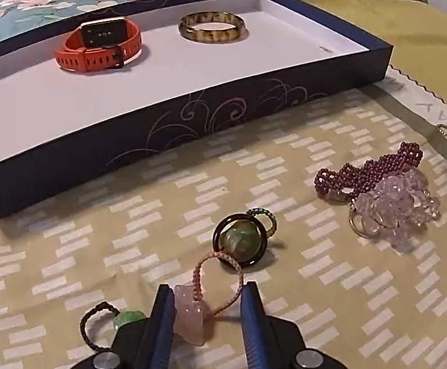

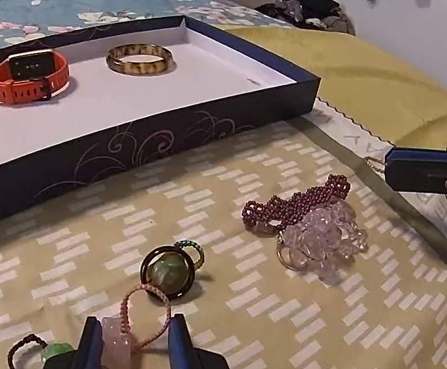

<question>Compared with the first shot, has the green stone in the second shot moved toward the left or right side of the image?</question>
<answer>left</answer>
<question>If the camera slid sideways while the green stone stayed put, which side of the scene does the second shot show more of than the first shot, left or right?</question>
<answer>right</answer>
